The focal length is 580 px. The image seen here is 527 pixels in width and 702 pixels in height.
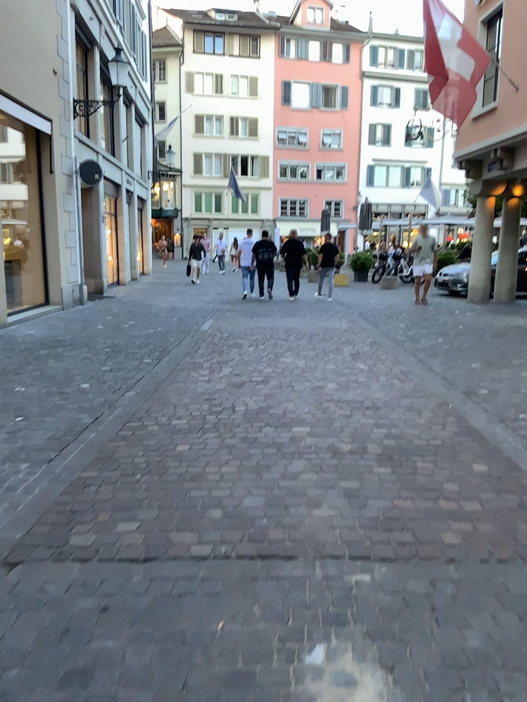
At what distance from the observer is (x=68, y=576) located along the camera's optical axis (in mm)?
2262

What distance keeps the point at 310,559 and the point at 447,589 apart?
21.1 inches

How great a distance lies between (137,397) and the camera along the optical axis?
16.4ft

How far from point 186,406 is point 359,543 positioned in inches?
96.6

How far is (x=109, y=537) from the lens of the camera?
257cm

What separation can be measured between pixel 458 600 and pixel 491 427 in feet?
7.66

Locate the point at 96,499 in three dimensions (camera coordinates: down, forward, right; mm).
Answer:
(800, 2982, -854)

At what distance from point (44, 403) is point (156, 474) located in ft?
6.07

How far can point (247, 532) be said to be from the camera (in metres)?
2.60

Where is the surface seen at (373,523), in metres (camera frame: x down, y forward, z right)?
(0.83, 2.68, 0.51)

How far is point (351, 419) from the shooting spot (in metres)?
4.30

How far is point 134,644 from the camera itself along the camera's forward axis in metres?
1.85

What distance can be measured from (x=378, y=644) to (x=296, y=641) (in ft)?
0.85

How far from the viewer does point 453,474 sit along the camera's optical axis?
329 cm

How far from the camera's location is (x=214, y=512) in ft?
9.17

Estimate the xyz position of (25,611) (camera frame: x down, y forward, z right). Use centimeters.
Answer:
(94, 204, -83)

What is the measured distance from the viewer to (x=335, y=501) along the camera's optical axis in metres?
2.90
